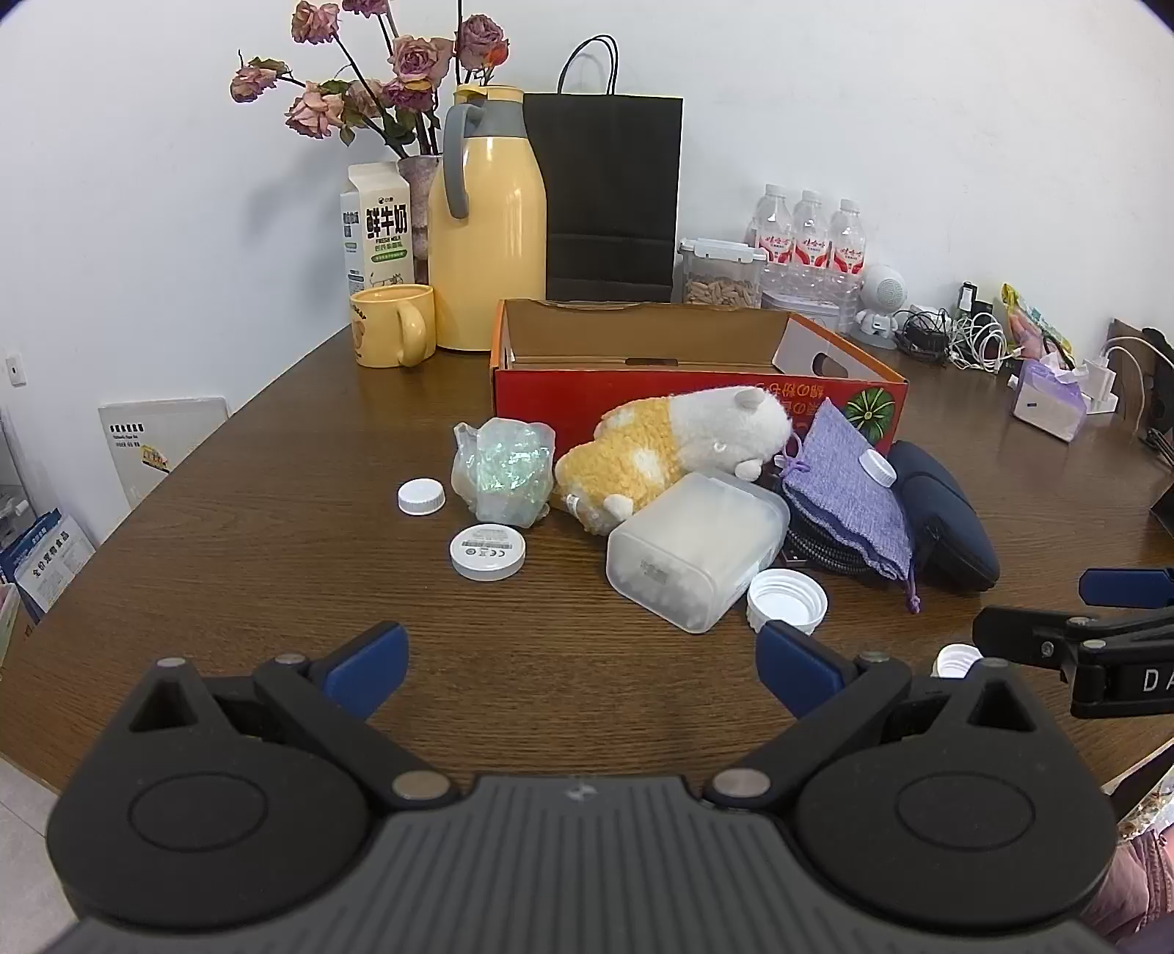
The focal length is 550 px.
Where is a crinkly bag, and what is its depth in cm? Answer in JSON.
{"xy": [502, 470], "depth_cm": 28.9}
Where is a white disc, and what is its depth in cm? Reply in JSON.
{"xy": [488, 552], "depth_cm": 28.5}
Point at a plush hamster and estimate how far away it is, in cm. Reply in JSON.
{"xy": [675, 448], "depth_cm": 30.5}
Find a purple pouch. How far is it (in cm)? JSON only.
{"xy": [851, 492], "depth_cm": 28.8}
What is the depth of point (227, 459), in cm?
38.2
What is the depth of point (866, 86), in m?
0.60
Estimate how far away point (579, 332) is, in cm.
55.8
